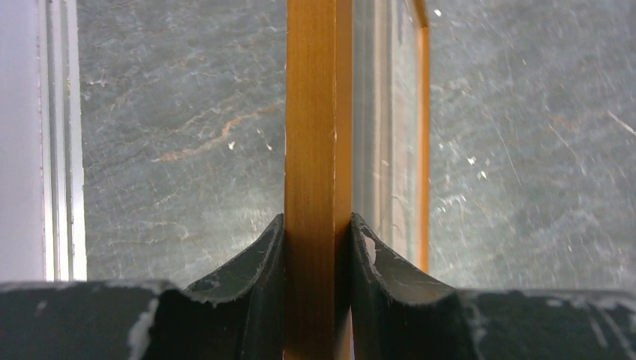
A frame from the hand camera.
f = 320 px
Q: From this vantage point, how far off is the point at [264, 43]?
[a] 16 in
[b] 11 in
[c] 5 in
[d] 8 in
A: a
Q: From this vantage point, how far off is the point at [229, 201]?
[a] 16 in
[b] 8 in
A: a
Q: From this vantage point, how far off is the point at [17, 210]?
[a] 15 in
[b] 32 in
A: a
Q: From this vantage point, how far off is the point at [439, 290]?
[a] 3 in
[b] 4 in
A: a
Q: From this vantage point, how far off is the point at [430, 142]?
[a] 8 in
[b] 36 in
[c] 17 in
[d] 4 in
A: c
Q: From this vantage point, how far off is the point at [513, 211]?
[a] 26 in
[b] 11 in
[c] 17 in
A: c
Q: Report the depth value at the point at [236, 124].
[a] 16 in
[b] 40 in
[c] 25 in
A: a
